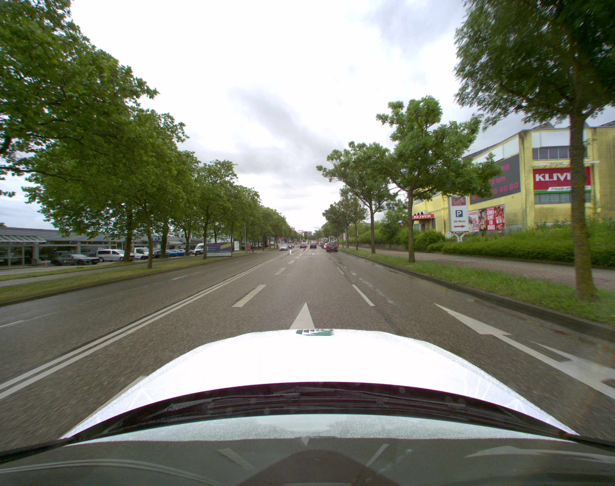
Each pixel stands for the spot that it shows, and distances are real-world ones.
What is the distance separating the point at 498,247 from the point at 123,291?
19.6 metres

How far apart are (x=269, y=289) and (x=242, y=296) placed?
1159 millimetres

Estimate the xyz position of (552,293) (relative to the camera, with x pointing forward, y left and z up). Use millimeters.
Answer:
(5083, -5320, -1131)

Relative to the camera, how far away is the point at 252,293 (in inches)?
282

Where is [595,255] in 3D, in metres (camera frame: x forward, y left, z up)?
(9.17, -11.31, -0.55)

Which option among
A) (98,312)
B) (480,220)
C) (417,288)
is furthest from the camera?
(480,220)

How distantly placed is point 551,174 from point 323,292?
29810mm

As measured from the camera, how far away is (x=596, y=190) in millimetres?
22834

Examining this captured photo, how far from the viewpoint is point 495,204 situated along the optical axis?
27449mm

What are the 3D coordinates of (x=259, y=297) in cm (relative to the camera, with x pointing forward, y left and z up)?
(649, 148, -157)

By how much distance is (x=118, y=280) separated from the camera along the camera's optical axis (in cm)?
1224

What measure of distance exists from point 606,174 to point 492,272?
95.2 ft

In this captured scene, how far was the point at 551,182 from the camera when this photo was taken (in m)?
23.2

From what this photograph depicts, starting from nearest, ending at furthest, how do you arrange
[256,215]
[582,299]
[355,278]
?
[582,299]
[355,278]
[256,215]

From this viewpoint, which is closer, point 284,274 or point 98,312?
point 98,312

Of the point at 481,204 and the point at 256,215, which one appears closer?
the point at 481,204

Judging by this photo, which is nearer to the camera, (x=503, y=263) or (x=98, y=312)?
(x=98, y=312)

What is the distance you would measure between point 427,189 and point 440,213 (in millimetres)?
30362

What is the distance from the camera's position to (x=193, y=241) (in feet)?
214

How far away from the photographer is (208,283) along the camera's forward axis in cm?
917

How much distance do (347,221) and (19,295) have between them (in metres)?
35.3

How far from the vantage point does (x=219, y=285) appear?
8707mm

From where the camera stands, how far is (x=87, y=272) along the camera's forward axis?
1593 cm
